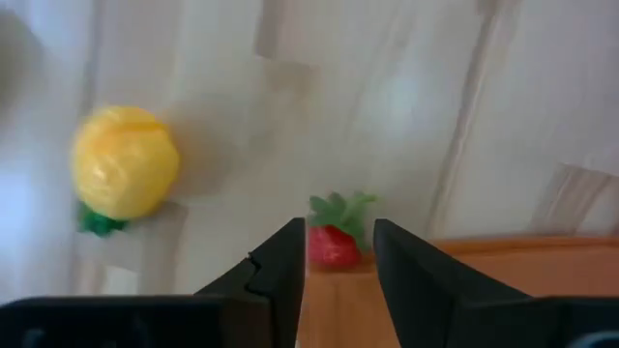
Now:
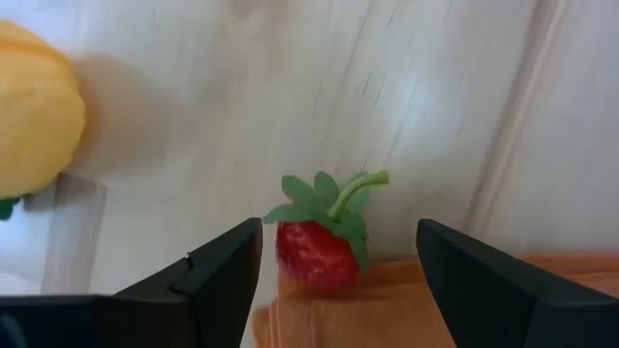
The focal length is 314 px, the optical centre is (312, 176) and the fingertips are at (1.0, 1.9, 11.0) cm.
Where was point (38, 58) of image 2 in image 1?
[156, 132]
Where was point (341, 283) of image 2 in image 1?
[350, 263]
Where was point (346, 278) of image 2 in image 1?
[353, 260]
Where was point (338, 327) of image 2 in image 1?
[346, 294]
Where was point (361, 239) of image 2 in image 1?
[361, 235]
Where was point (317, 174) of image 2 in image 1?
[331, 194]
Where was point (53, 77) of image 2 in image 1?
[163, 142]
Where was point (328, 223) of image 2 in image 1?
[340, 226]
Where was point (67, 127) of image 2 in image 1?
[167, 171]
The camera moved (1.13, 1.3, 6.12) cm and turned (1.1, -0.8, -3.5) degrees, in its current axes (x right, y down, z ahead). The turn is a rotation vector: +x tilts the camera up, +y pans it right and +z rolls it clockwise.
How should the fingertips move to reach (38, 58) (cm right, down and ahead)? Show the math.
In image 1: (156, 132)
Lens distortion: small
With the camera's turn undone = (156, 132) rotated by (-1.1, 0.8, 3.5) degrees = (165, 129)
Shift in x = 165 − 38 = 127 px
Pixels from centre = 165 − 312 = -147 px
Depth = (focal length × move right − pixels from centre × move ahead) ÷ shift = (314 × 1.13 − (-147) × 6.12) ÷ 127 = (354.82 − (-899.64)) ÷ 127 = 1254.46 ÷ 127 = 9.9 cm
Right of the camera ≈ -8.8 cm
Down from the camera ≈ -3.8 cm
Offset = (right, down, depth) − fingertips = (-8.8, -3.8, 9.9) − (1.0, 1.9, 11.0) = (-9.8, -5.7, -1.1) cm
Would closing now pinch that exact spot? no
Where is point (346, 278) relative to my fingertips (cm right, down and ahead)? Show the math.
In image 1: (353, 260)
Lens distortion: small
With the camera's turn undone = (353, 260) rotated by (-1.1, 0.8, 3.5) degrees = (352, 269)
Shift in y = 269 − 278 = -9 px, too small to triangulate
Depth by eye ≈ 10.0 cm
Right of the camera = (x − centre x) × depth ÷ focal length = (346 − 312) × 10.0 ÷ 314 = 1.1 cm
Down from the camera = (y − centre y) × depth ÷ focal length = (278 − 176) × 10.0 ÷ 314 = 3.2 cm
Offset = (right, down, depth) − fingertips = (1.1, 3.2, 10.0) − (1.0, 1.9, 11.0) = (0.1, 1.3, -1.0) cm
Would closing now pinch that exact spot? yes
